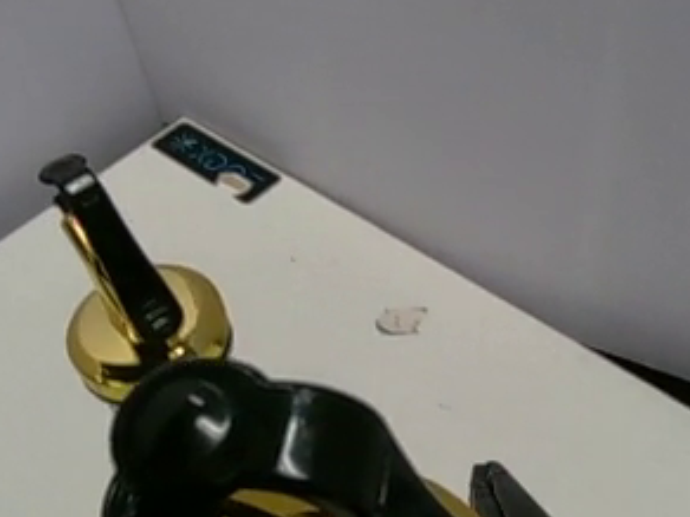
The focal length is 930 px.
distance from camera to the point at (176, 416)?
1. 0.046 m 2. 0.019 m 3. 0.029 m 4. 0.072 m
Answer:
4.
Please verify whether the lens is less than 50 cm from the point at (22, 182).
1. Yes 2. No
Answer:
2.
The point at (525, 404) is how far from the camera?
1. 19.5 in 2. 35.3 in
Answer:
1.
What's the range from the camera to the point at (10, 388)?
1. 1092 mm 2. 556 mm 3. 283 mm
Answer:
2.
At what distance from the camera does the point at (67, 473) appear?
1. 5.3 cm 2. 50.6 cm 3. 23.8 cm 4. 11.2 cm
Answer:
2.
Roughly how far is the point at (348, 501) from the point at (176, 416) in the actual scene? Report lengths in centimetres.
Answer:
1.5 cm
